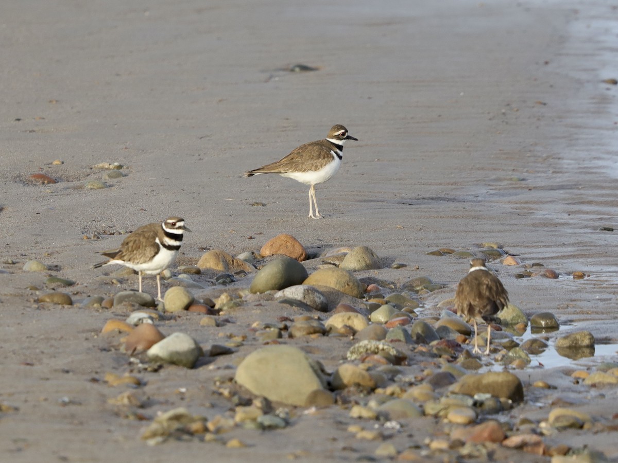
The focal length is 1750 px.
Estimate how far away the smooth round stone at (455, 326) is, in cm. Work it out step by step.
Opposite edges: (436, 322), (471, 332)
True size ≈ 27.6 cm
Size in the image = √((471 - 436)² + (332 - 322)²) = 36 px
Depth = focal length × true size / size in the image = 1750 × 27.6 / 36 = 1341.7 cm
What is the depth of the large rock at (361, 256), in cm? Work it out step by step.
Opposite edges: (339, 266), (382, 263)
True size ≈ 39.3 cm
Size in the image = √((382 - 339)² + (266 - 263)²) = 43 px
Depth = focal length × true size / size in the image = 1750 × 39.3 / 43 = 1599.4 cm
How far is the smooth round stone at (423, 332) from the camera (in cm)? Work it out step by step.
Opposite edges: (411, 336), (439, 336)
True size ≈ 20.2 cm
Size in the image = 439 - 411 = 28 px
Depth = focal length × true size / size in the image = 1750 × 20.2 / 28 = 1262.5 cm
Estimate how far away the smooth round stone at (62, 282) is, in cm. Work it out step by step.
Opposite edges: (46, 280), (75, 282)
True size ≈ 23.1 cm
Size in the image = √((75 - 46)² + (282 - 280)²) = 29 px
Depth = focal length × true size / size in the image = 1750 × 23.1 / 29 = 1394.0 cm
